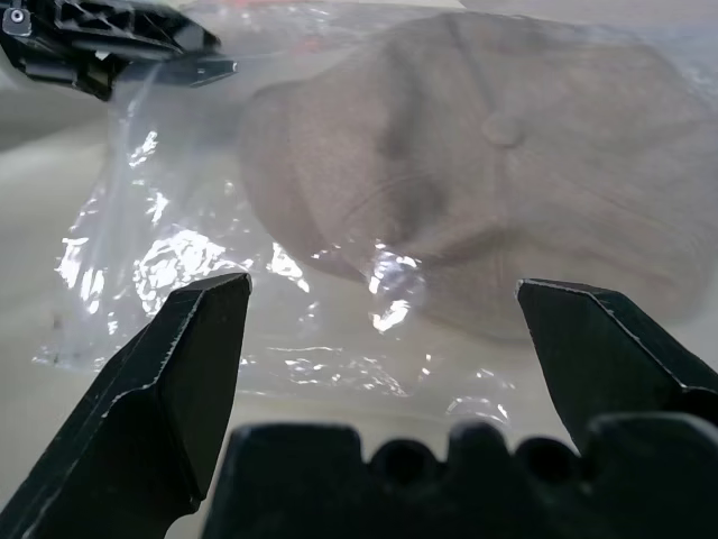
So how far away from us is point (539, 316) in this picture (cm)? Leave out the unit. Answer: 9.2
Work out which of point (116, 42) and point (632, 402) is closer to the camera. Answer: point (632, 402)
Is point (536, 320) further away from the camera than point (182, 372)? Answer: Yes.
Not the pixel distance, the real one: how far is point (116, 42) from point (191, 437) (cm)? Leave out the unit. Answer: 20.5
